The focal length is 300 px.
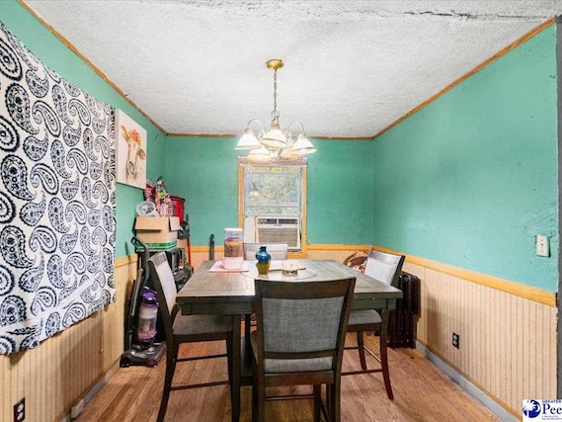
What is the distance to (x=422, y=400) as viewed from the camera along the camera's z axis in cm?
217

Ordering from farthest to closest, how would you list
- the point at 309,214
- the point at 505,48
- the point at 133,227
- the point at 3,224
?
the point at 309,214 > the point at 133,227 > the point at 505,48 > the point at 3,224

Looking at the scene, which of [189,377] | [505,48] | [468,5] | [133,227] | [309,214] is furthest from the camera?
[309,214]

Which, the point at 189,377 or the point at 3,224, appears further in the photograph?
the point at 189,377

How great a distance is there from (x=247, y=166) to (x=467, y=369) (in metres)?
3.28

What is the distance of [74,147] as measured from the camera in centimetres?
185

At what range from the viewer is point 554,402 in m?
1.70

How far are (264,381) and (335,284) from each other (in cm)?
62

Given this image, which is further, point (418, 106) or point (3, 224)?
point (418, 106)

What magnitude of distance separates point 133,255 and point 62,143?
4.70ft

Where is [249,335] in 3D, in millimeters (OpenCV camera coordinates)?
(-242, 943, 2230)

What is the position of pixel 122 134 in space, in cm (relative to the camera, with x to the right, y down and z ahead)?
(-142, -68, 260)

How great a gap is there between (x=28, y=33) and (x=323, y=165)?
3.40 m

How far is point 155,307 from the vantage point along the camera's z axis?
270 centimetres

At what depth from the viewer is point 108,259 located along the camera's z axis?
2250 mm

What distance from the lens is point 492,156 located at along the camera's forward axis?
2.14 meters

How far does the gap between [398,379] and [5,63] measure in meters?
3.24

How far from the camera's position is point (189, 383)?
2303 mm

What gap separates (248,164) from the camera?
4.21 m

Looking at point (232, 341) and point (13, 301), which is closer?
point (13, 301)

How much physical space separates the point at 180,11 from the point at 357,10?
970 millimetres

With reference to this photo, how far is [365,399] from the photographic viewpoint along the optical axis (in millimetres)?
2157

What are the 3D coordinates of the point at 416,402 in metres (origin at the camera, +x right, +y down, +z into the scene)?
(0.97, 1.37, 2.14)
